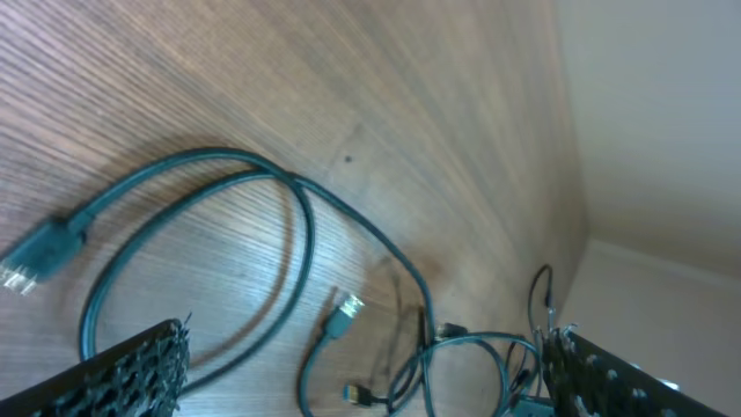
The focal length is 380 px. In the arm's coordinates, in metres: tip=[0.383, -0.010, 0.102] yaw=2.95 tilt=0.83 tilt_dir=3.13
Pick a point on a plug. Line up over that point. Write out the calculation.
Plug: pixel (48, 248)
Going straight down, the gripper lands at: (178, 224)
Offset right in the image ≈ -0.048 m
Offset up in the image ≈ 0.004 m
Image right, in the arm's axes = (cos(yaw), sin(yaw)) = (cos(2.95), sin(2.95)) = (-0.982, 0.190)
Image up, in the arm's axes = (-sin(yaw), cos(yaw)) = (-0.190, -0.982)
Move = offset right · image right + offset up · image up = -0.048 · (-0.982, 0.190) + 0.004 · (-0.190, -0.982) = (0.046, -0.013) m
Target = tip + move = (0.383, -0.010) + (0.046, -0.013) = (0.429, -0.023) m
Length of the move = √(0.046² + (-0.013)²) = 0.048 m
Lined up before the move (within 0.02 m)? 0.048 ≥ 0.02, so no
